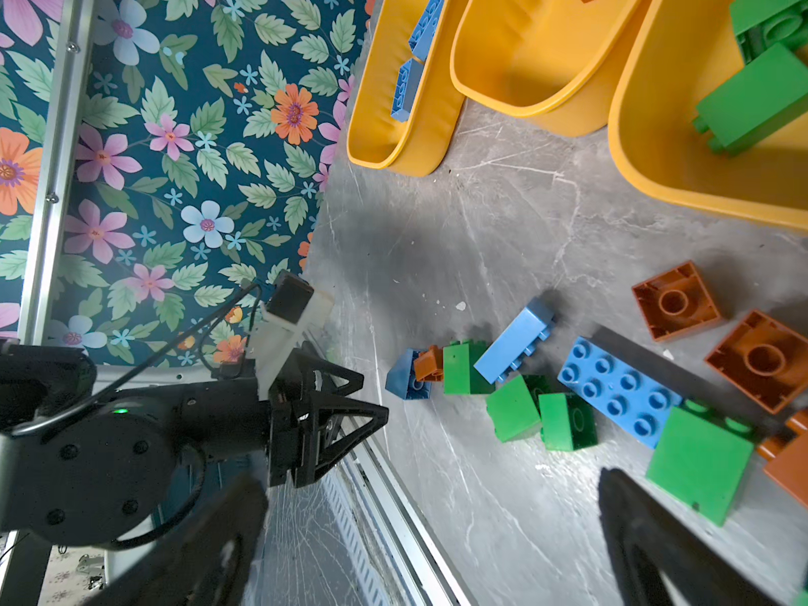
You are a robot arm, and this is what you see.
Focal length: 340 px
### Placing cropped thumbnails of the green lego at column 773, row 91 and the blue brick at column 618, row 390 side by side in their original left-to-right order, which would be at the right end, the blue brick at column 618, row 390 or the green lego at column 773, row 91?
the green lego

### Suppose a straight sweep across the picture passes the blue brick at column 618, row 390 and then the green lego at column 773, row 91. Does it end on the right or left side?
right

